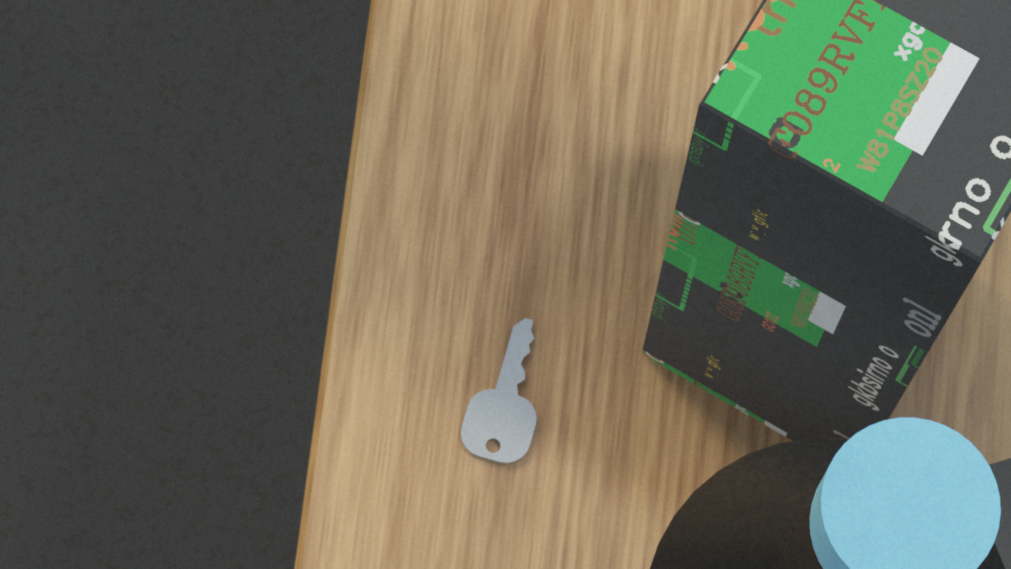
<question>Give me the range from the camera to point (496,551). Use m. Number only.</question>
<answer>0.803</answer>
<question>The key located at (503,408) vs the box located at (835,206), which is nearer the lens?</question>
<answer>box</answer>
<question>Relative to the camera, is point (969,453) farther off than point (736,277)?</question>
<answer>No.</answer>
<question>Distance of point (219,50) from the lens? Use m. Number only.</question>
<answer>1.519</answer>
<question>What's the additional depth of point (15,501) compared with point (453,165)? Use m. Number only.</question>
<answer>0.621</answer>
